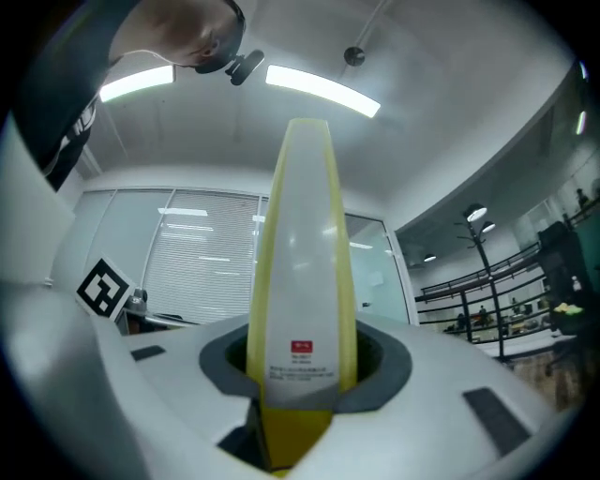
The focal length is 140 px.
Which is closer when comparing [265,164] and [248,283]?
[248,283]

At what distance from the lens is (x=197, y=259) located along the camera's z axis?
1.14 metres

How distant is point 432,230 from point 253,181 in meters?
5.18

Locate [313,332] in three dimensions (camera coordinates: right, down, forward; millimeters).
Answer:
(4, 48, 64)

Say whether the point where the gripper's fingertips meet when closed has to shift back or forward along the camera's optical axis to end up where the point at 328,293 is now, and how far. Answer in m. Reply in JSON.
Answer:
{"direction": "back", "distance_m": 0.034}

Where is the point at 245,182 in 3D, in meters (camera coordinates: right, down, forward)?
(-0.810, -0.745, 1.707)

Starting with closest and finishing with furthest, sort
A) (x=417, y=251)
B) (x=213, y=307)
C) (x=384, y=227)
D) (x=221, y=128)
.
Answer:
(x=213, y=307)
(x=221, y=128)
(x=384, y=227)
(x=417, y=251)

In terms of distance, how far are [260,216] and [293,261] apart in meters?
1.61

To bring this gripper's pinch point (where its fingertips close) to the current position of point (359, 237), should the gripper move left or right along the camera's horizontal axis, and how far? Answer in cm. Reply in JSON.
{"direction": "right", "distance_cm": 79.7}

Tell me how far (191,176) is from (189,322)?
5.617 ft

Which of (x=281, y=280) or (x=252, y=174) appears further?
(x=252, y=174)

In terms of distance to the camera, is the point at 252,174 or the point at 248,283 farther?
the point at 252,174

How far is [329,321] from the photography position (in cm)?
6.6

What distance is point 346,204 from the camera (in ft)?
7.03

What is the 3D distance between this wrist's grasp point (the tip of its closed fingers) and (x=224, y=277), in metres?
1.33

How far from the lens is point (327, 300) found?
71 millimetres

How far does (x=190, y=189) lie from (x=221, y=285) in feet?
4.01

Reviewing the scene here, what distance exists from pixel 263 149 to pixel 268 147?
0.09 m

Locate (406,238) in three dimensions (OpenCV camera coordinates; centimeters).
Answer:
(328.4, -0.4, 408.9)

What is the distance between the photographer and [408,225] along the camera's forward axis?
6.949 ft

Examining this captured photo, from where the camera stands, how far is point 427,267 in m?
4.51

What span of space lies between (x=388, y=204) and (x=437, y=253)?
389.3cm

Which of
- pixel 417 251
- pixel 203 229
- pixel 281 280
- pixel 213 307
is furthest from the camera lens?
pixel 417 251

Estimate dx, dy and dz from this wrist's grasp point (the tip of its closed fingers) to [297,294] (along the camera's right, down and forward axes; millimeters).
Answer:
(2, -23, -35)

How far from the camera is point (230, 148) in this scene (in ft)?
6.15

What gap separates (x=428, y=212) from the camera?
1772 mm

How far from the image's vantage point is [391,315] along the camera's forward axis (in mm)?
1611
